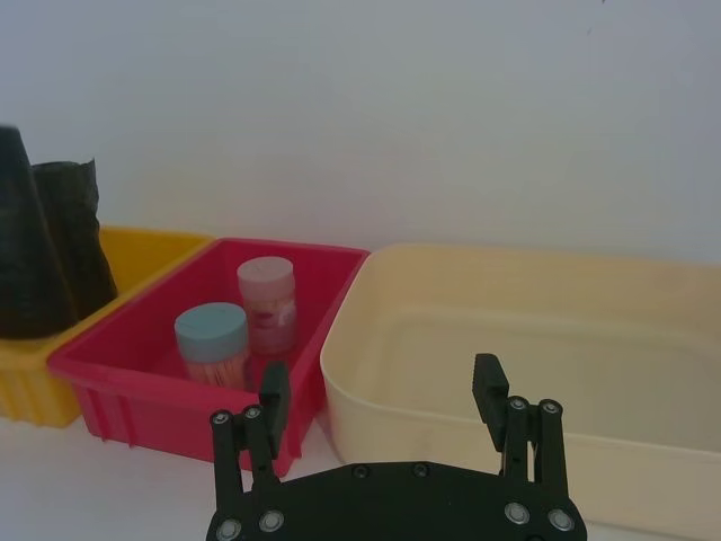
> I want to know how far the blue-lidded jar seen at [212, 337] is from the camera. (Unit: inches)
11.6 inches.
> How far would I have to move to get from the blue-lidded jar seen at [212, 337] to the pink-lidded jar seen at [267, 299] in a straight line? (Unit: inches)
3.5 inches.
> Of the point at [504, 214] and the point at [125, 303], which sits deeper in the scene?
The point at [504, 214].
> How much distance lies between the point at [225, 18] and the point at [443, 489], point to point? (Unit: inches)
18.2 inches.
> Of the two, the point at [74, 479] and the point at [629, 380], which is closest to the camera?
The point at [74, 479].
> Work out how far the pink-lidded jar seen at [267, 299] is from the camera's viewpoint. (Unit: inches)
14.9 inches.
> Please report the distance between the lens and the point at [443, 489]. (Unit: inches)
4.2 inches.
